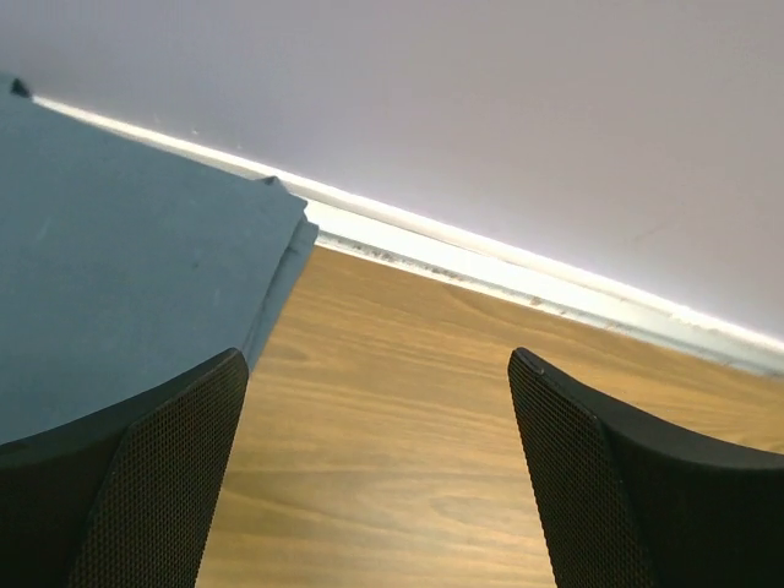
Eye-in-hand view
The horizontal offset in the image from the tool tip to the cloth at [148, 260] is 12 centimeters to the left.
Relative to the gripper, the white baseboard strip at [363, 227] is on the left.
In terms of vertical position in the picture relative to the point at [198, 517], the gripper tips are further up.
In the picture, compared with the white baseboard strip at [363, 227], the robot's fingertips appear lower.
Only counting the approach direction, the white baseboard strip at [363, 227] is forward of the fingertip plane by 16 centimeters.
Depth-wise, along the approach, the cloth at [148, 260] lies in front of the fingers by 9 centimeters.
